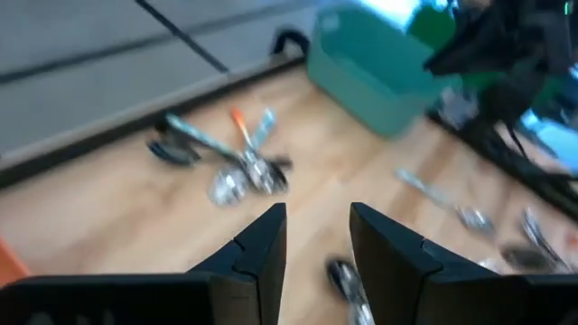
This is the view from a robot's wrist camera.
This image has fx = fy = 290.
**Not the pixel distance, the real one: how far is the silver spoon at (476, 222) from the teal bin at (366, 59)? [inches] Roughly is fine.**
Roughly 16 in.

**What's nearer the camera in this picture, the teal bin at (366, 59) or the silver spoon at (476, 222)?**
The silver spoon is nearer.

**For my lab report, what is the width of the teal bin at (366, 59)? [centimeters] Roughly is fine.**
I'd estimate 27 cm.

